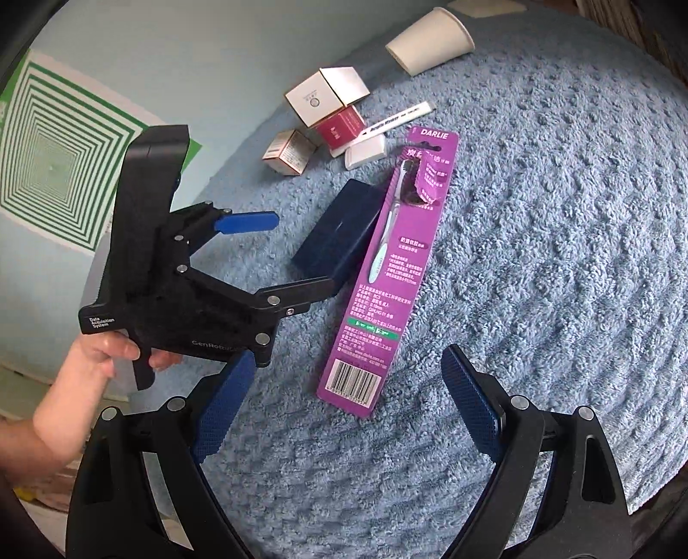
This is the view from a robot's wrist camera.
Check whether the distance from the camera to the purple Darlie toothbrush package at pixel (387, 275) exceeds 7.1 cm. Return a boolean. true
In terms of depth, which comes first from the camera: the spot at (199, 409) or the spot at (241, 211)? Reply in plain English. In this photo, of the spot at (199, 409) and the spot at (241, 211), the one closer to the camera is the spot at (199, 409).
I need the actual distance from the spot at (241, 211) to the purple Darlie toothbrush package at pixel (387, 275), not the on-screen one. Reply in plain English. Taking depth into account, the spot at (241, 211) and the purple Darlie toothbrush package at pixel (387, 275) are 27.2 cm apart.
Given the spot at (376, 265) and the spot at (149, 423), return the one closer to the camera. Reply in plain English. For the spot at (376, 265) versus the spot at (149, 423), closer to the camera is the spot at (149, 423).
The spot at (423, 79) is how far from the spot at (149, 423)? Reply in plain English. A straight line from the spot at (149, 423) to the spot at (423, 79) would be 36.3 cm long.
More than 14 cm between the camera and the spot at (144, 158)? Return a boolean. false
